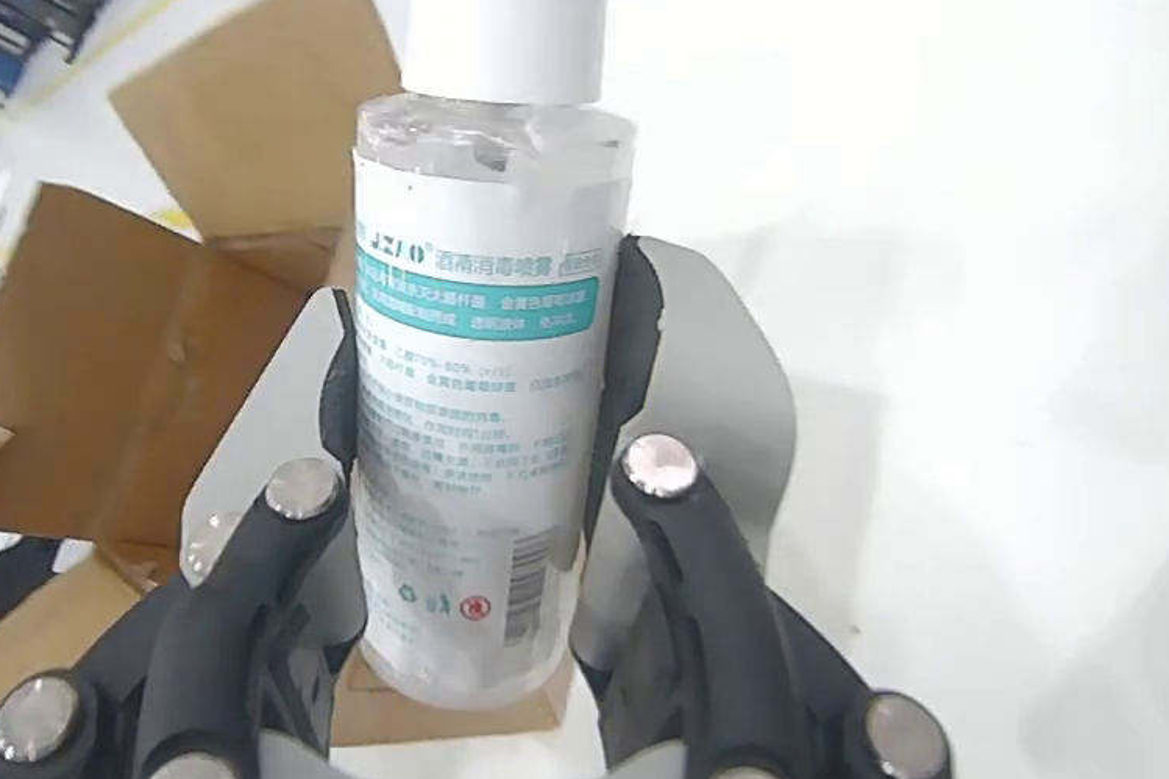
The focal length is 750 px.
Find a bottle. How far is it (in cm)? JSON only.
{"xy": [492, 178], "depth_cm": 8.5}
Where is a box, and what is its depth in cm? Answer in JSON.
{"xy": [124, 344], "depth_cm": 52.2}
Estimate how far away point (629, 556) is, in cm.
7.9
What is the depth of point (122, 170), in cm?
345.9
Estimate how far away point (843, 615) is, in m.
0.327
